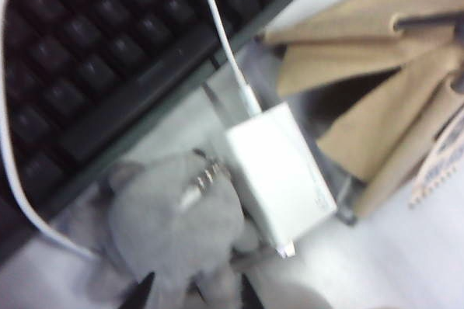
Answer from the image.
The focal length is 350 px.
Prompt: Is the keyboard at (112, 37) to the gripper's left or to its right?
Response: Left

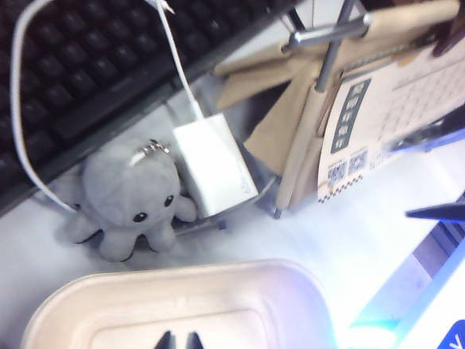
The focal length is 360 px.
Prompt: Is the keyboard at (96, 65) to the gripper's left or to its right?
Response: Left

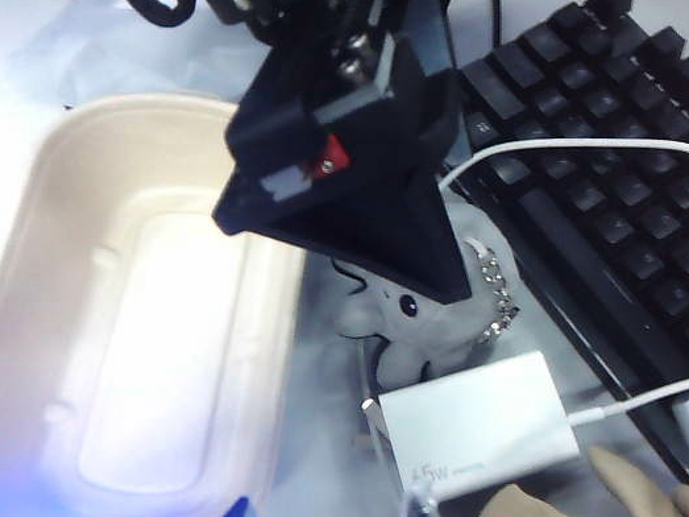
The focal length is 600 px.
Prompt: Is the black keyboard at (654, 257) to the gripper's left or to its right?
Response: Right

